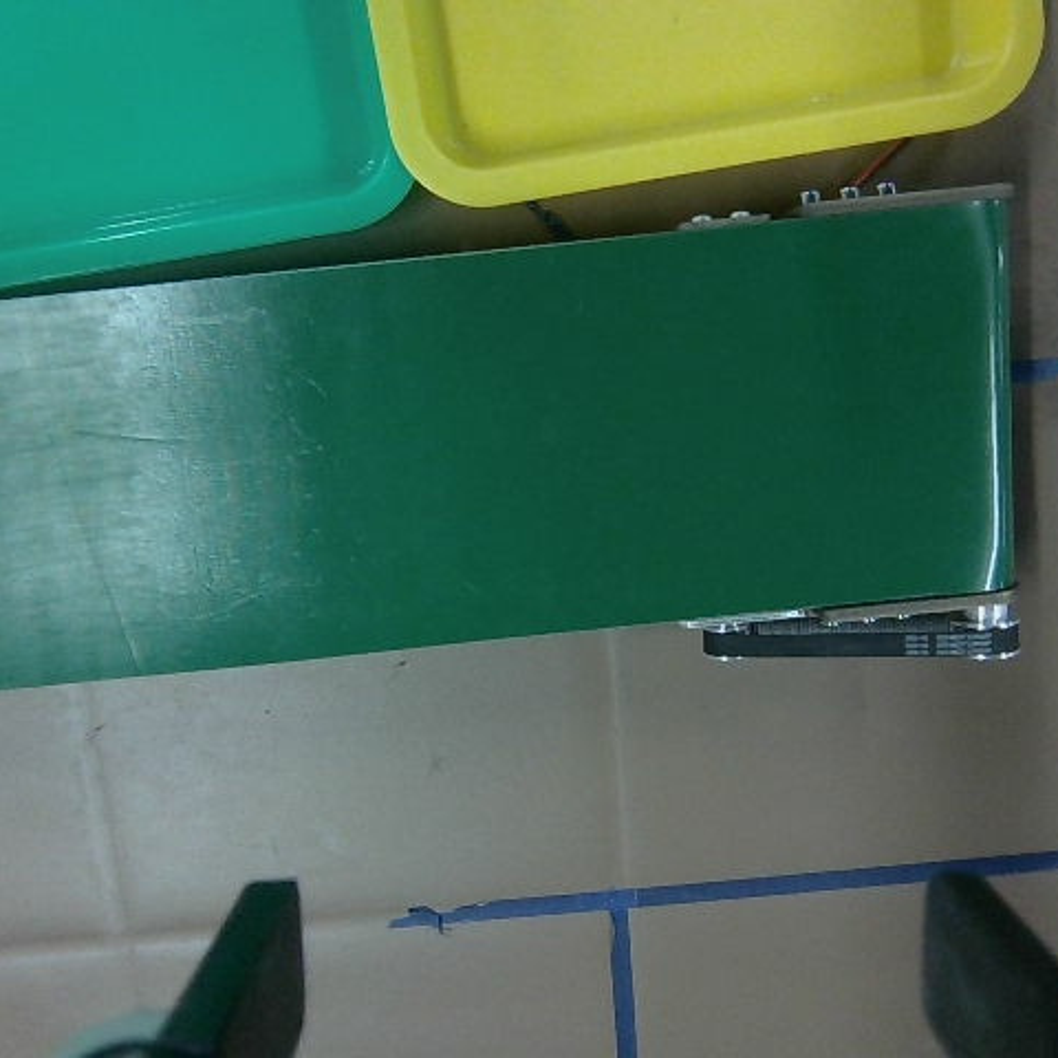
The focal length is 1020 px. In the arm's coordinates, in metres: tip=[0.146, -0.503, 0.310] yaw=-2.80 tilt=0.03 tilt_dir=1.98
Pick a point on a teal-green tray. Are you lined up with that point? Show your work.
Teal-green tray: at (14, 142)
Going straight down, the gripper lands at: (563, 605)
Gap right in the picture ≈ -0.226 m
Gap up in the picture ≈ 0.193 m
Picture right, in the arm's axes = (cos(yaw), sin(yaw)) = (cos(-2.80), sin(-2.80)) = (-0.942, -0.335)
Picture up, in the arm's axes = (-sin(yaw), cos(yaw)) = (0.335, -0.942)
Move = gap right * picture right + gap up * picture up = -0.226 * (-0.942, -0.335) + 0.193 * (0.335, -0.942) = (0.278, -0.106) m
Target = tip + move = (0.146, -0.503) + (0.278, -0.106) = (0.424, -0.609) m
Distance to move = sqrt(0.278^2 + (-0.106)^2) = 0.298 m
Lined up (within 0.02 m)? 0.298 >= 0.02, so no
